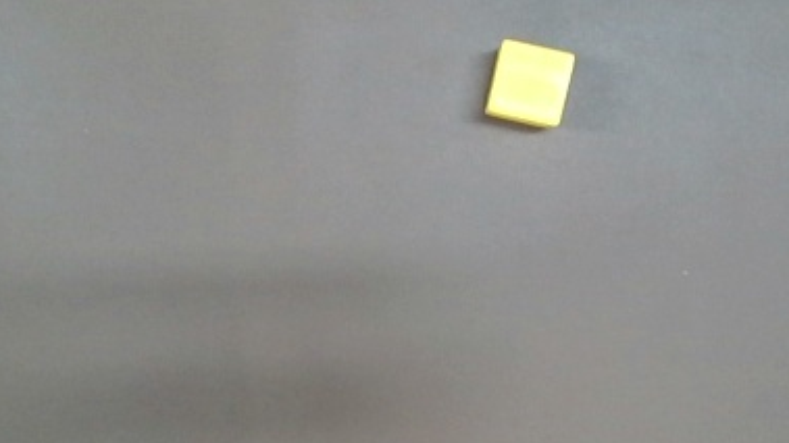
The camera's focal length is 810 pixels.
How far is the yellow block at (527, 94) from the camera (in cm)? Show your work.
Physical size: about 5.0 cm
Edge pixels: (521, 121), (539, 46)
Apparent size = sqrt((539 - 521)^2 + (121 - 46)^2) = 77 px
Depth = focal length * physical size / apparent size = 810 * 5.0 / 77 = 52.6 cm
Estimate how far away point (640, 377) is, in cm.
60.7
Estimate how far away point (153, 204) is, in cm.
60.3
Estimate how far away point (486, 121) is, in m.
0.584
